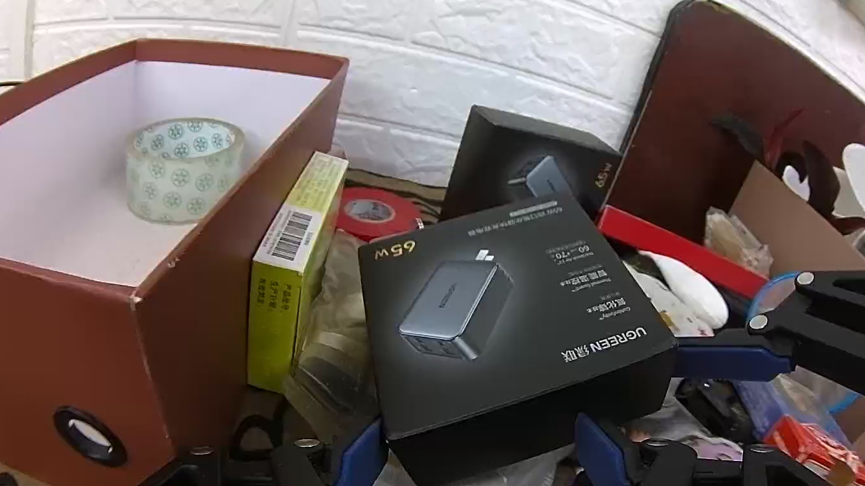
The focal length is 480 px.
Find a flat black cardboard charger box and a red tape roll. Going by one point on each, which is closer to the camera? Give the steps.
Flat black cardboard charger box: at (511, 320), depth ≈ 16.1 cm
Red tape roll: at (373, 211), depth ≈ 32.5 cm
Comparison: 16.1 < 32.5
Closer to the camera: flat black cardboard charger box
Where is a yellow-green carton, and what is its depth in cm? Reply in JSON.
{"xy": [293, 269], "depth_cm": 16.1}
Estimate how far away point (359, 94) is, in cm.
38.7
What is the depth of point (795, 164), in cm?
33.3
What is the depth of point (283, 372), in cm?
18.7
